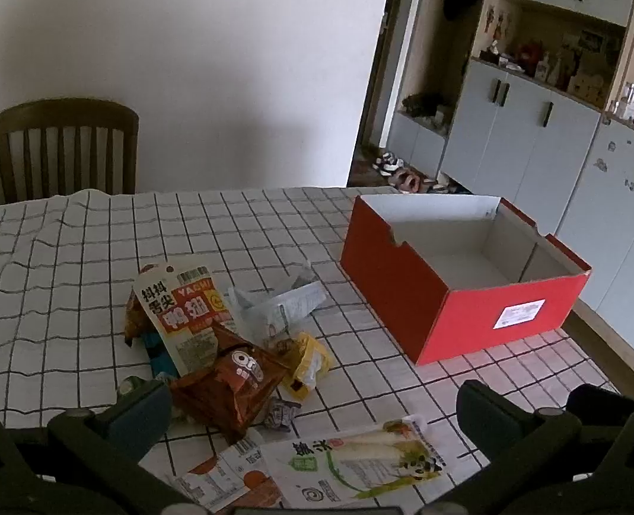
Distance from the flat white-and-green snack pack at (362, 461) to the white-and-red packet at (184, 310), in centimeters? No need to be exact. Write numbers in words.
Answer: Twenty-one centimetres.
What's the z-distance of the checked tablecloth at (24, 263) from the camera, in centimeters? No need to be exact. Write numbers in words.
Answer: Forty-nine centimetres.
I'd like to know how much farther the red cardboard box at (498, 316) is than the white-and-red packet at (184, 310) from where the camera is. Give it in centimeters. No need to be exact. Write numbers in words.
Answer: Eight centimetres.
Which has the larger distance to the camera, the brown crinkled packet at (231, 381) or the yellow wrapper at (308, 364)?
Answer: The yellow wrapper.
